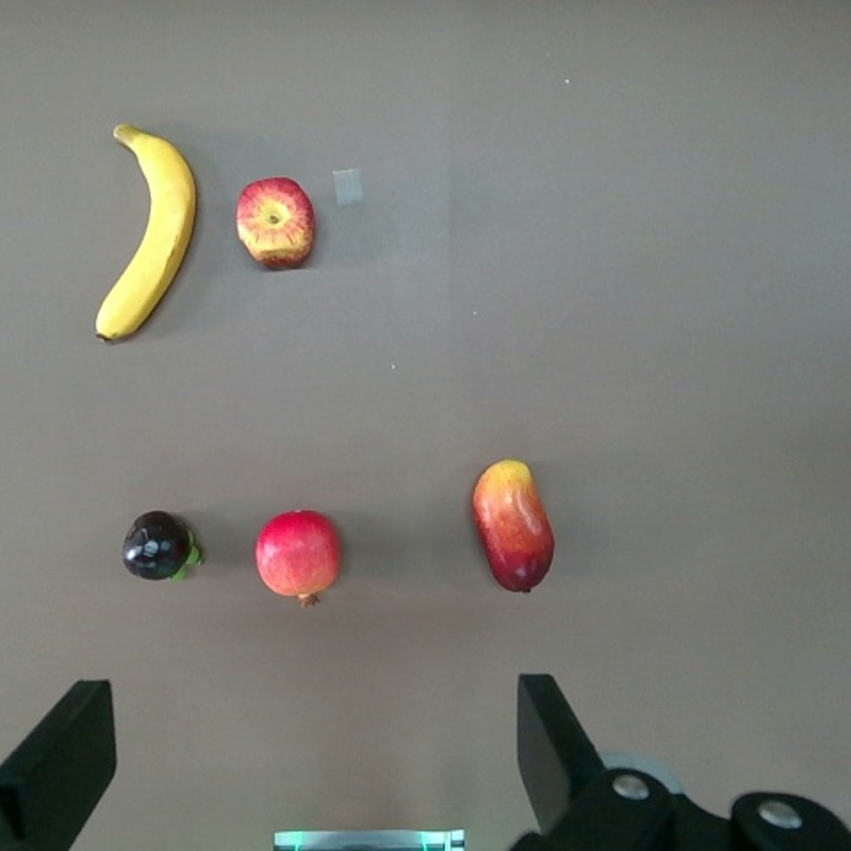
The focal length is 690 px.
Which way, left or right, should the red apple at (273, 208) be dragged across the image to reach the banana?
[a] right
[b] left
[b] left
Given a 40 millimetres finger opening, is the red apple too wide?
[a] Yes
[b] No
[a] Yes
